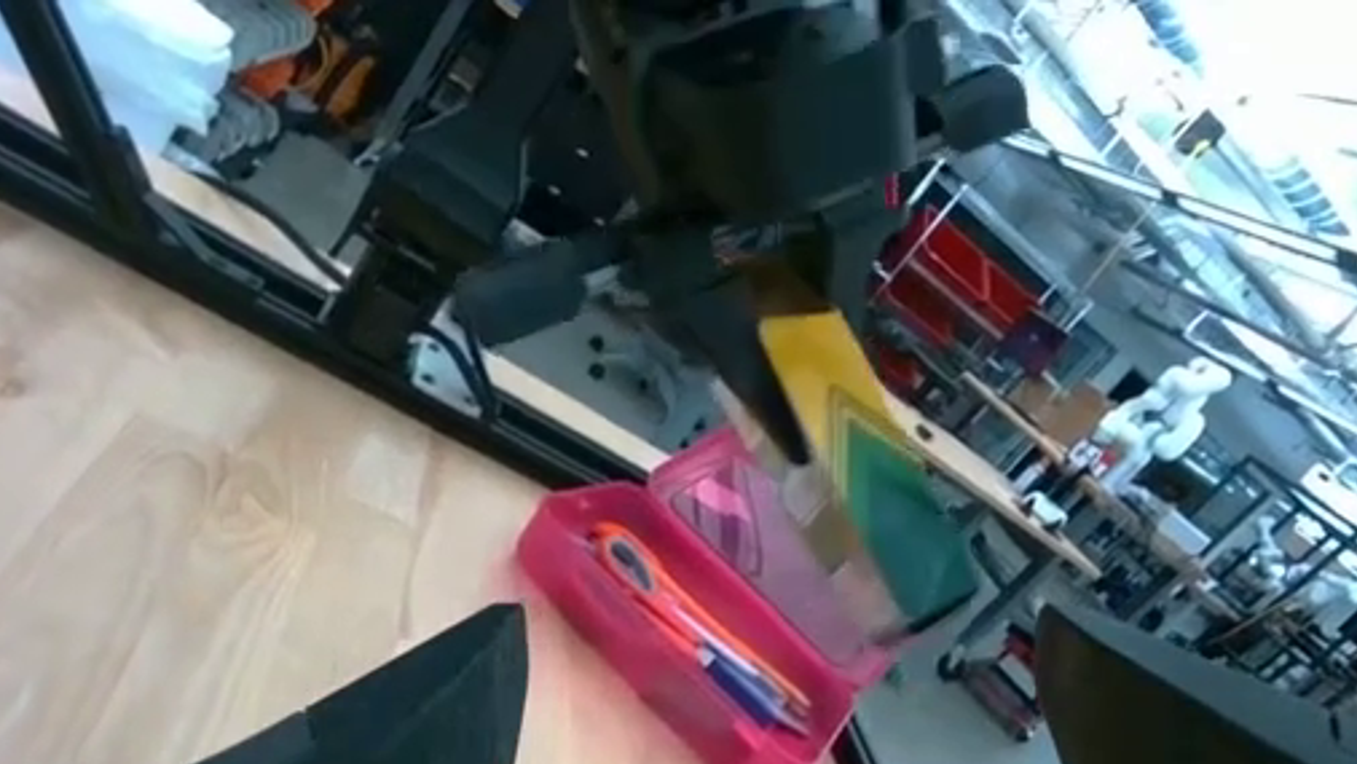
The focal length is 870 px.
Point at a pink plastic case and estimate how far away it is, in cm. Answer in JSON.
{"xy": [706, 518], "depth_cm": 65.5}
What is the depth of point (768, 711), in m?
0.535
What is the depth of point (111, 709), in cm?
27.9
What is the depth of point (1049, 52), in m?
4.570
